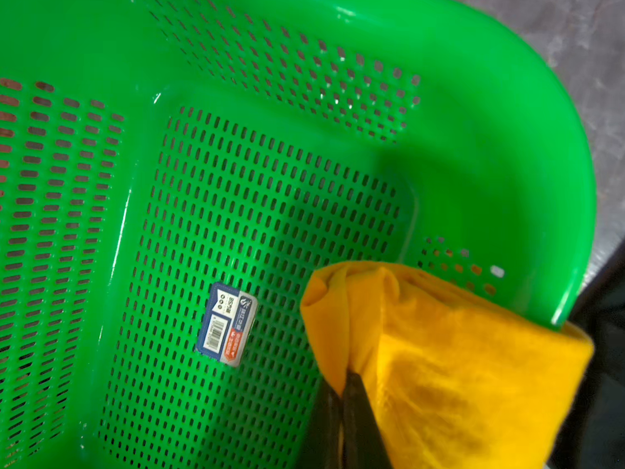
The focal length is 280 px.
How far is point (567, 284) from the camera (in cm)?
8.9
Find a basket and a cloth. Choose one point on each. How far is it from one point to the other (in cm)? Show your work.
Basket: pixel (186, 140), depth ≈ 20.0 cm
Cloth: pixel (471, 378), depth ≈ 9.6 cm
Difference across the image ≈ 18.8 cm
Depth difference = 20.0 − 9.6 = 10.4 cm
Straight-line distance = √(difference across the image² + depth difference²) = √(18.8² + 10.4²) = 21.5 cm
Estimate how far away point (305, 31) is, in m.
0.102
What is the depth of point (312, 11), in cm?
9.3
